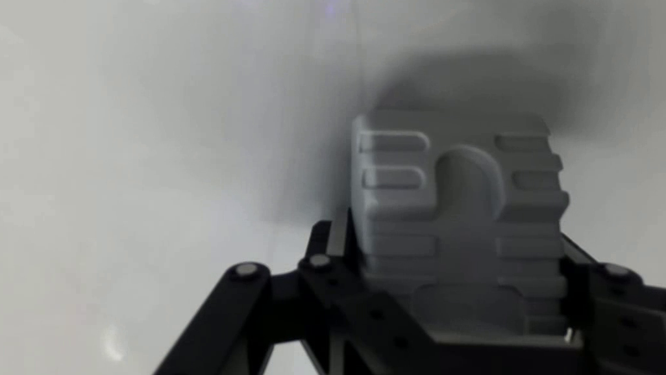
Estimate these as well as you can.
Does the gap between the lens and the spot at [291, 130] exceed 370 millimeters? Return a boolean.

false

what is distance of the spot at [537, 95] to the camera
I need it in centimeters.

16.9 centimeters

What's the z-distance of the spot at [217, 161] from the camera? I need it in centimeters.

17.2 centimeters

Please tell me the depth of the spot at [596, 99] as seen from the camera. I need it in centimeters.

17.1 centimeters

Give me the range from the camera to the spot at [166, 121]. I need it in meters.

0.164 meters

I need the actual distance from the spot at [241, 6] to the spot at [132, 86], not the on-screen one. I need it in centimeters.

4.5 centimeters

